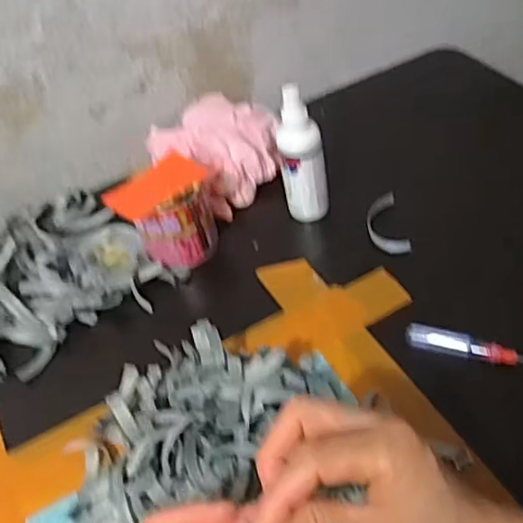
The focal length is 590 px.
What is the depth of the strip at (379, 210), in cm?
55.2
